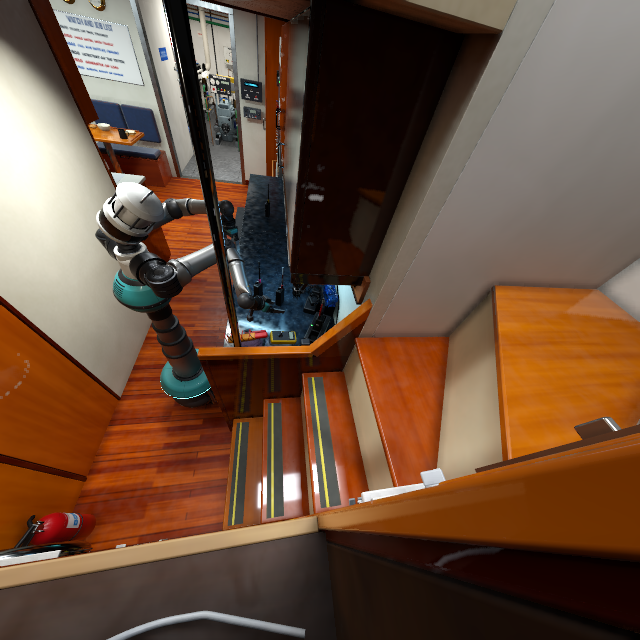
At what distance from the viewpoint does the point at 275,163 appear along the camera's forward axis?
347.4 cm

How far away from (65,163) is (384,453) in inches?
82.35

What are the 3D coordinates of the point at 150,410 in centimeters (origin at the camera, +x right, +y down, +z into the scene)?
(-123.6, 66.0, 172.9)

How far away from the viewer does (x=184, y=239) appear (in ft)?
10.129

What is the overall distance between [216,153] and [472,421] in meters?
6.639

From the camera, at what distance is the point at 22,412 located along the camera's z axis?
1.060 m

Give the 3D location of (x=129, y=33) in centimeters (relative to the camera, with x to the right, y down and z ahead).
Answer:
(-237.4, -357.1, 295.7)

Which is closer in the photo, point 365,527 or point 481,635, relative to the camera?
point 481,635

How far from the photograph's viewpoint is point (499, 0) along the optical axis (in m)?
0.351

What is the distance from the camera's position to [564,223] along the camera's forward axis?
67.7 cm

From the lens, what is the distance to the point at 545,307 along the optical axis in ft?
2.617

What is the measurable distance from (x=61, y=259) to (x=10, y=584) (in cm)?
163.8

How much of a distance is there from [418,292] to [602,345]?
549mm

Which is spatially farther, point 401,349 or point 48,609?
point 401,349

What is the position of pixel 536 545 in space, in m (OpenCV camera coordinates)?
(0.040, 0.041, 0.044)

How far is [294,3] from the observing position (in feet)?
1.955

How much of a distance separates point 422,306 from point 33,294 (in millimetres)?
1736

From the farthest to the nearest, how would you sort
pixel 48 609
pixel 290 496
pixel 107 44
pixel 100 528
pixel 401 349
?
pixel 107 44
pixel 100 528
pixel 290 496
pixel 401 349
pixel 48 609

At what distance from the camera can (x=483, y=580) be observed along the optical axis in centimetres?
6.1

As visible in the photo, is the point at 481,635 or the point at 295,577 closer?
the point at 481,635

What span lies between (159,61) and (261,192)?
3.265 metres

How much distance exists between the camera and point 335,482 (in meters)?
0.888

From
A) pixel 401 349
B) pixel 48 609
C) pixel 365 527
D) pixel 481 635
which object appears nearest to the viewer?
pixel 481 635
